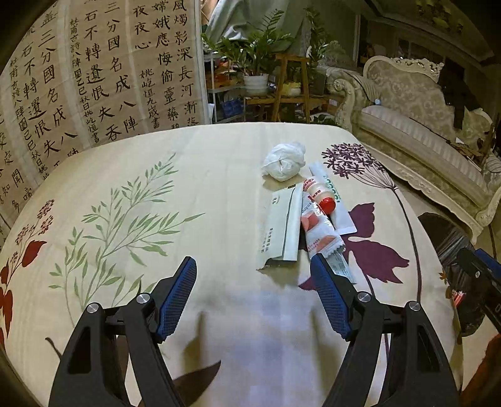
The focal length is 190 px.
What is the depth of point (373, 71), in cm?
132.8
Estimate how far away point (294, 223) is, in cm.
15.5
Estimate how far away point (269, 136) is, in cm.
31.2
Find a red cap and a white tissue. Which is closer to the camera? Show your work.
Red cap: at (327, 204), depth ≈ 16.9 cm
White tissue: at (284, 161), depth ≈ 20.6 cm
Depths: 16.9 < 20.6
Answer: red cap
